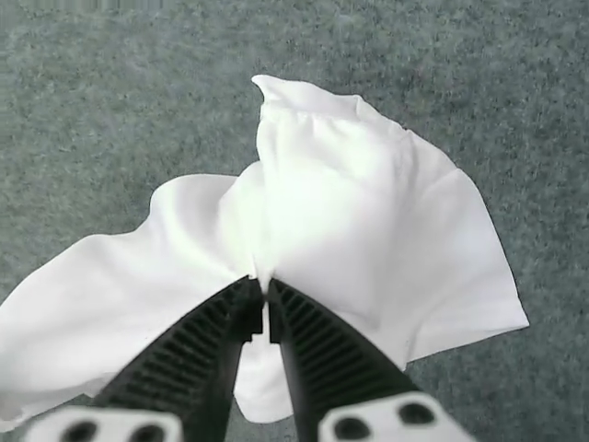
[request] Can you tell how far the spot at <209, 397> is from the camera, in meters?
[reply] The camera is 0.085 meters from the spot at <209, 397>.
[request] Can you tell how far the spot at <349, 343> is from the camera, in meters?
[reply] The camera is 0.099 meters from the spot at <349, 343>.
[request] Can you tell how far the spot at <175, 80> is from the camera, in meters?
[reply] The camera is 0.268 meters from the spot at <175, 80>.
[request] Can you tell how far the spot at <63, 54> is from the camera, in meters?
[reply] The camera is 0.276 meters from the spot at <63, 54>.
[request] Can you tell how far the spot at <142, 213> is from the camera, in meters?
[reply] The camera is 0.273 meters from the spot at <142, 213>.
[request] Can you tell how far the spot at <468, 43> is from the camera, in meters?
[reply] The camera is 0.243 meters from the spot at <468, 43>.
